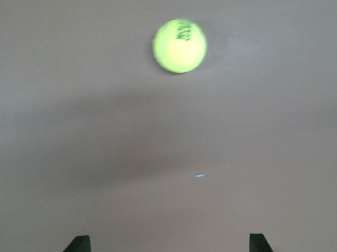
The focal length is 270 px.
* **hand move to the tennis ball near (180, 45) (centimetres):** right by 0.3, then up by 15.7, then forward by 18.7
